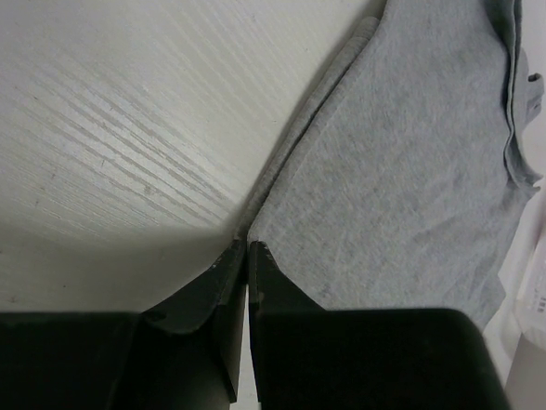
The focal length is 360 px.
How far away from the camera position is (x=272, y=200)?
164 millimetres

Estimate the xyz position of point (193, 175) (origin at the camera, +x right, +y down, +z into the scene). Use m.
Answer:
(-0.030, -0.011, 0.136)

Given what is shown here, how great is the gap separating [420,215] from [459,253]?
108mm

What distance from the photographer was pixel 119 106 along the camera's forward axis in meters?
0.112

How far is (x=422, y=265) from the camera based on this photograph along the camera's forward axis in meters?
0.292

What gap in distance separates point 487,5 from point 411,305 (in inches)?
9.62

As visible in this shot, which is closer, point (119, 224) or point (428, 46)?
point (119, 224)

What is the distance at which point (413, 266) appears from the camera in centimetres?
28.1

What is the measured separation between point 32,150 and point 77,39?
0.112ft

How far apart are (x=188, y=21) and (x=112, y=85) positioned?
3.6 cm

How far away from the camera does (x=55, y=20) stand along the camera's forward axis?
0.317 ft

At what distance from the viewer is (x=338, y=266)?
21.1 cm

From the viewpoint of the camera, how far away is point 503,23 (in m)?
0.306

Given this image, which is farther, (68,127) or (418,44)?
(418,44)

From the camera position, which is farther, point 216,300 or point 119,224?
point 119,224

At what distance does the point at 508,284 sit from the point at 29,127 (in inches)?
25.48

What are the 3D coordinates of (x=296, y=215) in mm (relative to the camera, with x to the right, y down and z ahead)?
(11, 5, 177)

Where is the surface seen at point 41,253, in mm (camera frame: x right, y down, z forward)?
(-68, 14, 103)

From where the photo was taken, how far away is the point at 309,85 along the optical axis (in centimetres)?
17.3

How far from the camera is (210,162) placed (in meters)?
0.140

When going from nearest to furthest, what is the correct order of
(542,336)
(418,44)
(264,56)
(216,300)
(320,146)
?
(216,300) < (264,56) < (320,146) < (418,44) < (542,336)

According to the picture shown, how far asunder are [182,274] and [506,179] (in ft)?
1.309

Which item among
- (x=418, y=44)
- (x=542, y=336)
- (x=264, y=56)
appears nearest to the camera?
(x=264, y=56)
